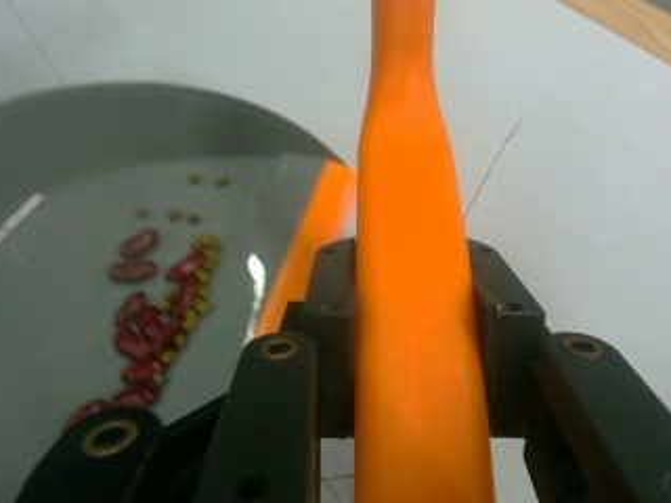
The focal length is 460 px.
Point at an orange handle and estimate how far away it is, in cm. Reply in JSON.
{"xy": [422, 428], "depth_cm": 7.2}
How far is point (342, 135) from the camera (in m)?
0.228
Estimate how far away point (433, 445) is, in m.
0.071
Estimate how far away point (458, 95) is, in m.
0.249
